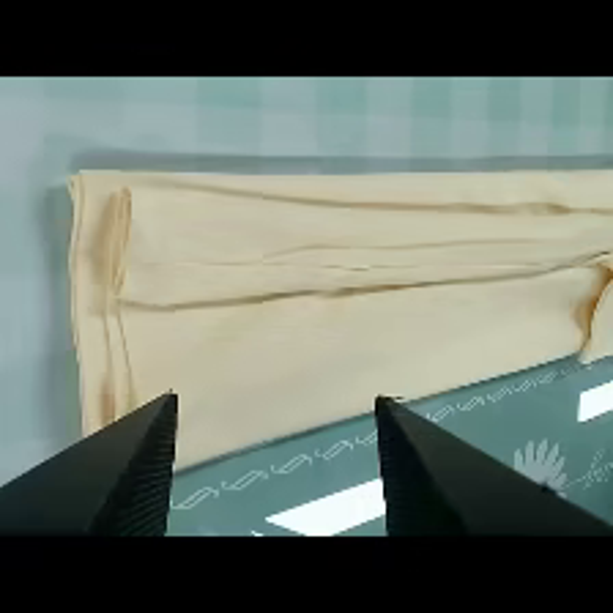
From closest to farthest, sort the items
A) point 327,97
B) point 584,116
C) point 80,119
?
point 80,119
point 327,97
point 584,116

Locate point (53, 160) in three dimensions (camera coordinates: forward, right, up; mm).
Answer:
(291, -103, 70)

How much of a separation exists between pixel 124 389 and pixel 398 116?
233 millimetres

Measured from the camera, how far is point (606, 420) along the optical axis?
0.62 metres

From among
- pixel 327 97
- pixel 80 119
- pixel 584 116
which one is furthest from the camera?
pixel 584 116

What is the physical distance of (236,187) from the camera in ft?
1.13

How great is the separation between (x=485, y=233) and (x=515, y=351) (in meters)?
0.10

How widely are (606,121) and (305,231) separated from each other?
32.1 centimetres

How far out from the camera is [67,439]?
31.6 centimetres

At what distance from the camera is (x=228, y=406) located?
36.6 centimetres

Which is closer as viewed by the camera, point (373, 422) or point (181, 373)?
point (181, 373)

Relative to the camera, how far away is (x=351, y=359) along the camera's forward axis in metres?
0.41

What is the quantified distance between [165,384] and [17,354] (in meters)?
0.08

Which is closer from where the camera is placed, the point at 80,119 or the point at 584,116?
the point at 80,119

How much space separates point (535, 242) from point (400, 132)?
6.43 inches

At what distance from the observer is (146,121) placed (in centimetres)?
31.3

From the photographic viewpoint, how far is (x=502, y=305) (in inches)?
19.51

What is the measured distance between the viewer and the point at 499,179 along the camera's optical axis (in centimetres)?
47.1

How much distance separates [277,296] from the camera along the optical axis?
14.71 inches

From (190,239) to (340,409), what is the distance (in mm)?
151

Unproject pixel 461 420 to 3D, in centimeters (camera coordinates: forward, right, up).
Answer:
(48.8, 13.0, -7.6)

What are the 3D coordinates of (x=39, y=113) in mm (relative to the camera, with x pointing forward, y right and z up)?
(284, -106, 88)

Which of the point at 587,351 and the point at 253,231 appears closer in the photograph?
the point at 253,231
